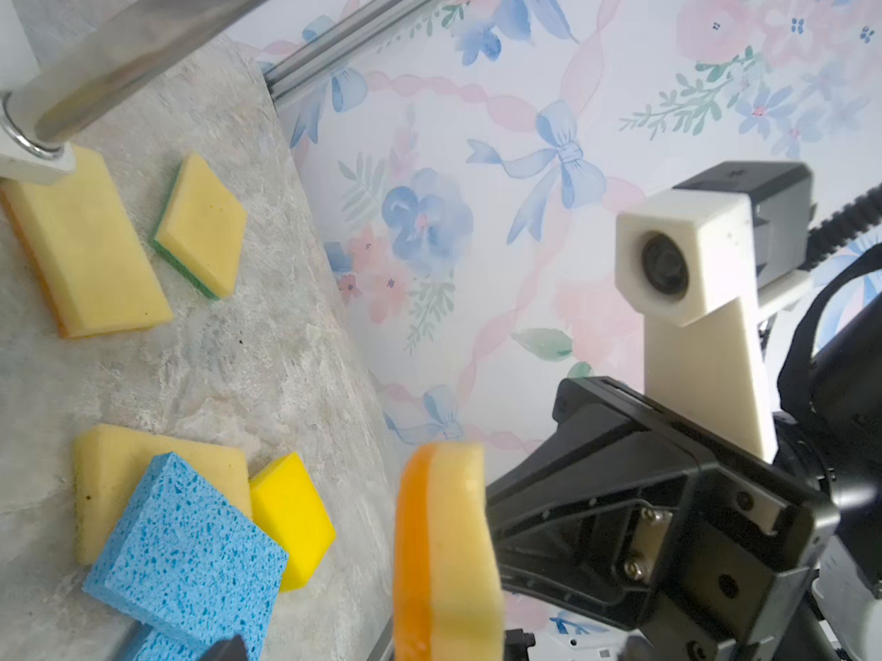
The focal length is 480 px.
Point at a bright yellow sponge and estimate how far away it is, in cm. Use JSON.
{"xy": [289, 509], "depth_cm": 38.4}
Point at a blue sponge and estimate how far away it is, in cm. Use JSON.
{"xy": [190, 565], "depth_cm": 27.3}
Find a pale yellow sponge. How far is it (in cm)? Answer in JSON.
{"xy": [114, 453], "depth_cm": 26.7}
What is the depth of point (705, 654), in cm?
15.2
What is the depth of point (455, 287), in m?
0.73
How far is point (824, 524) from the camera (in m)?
0.14
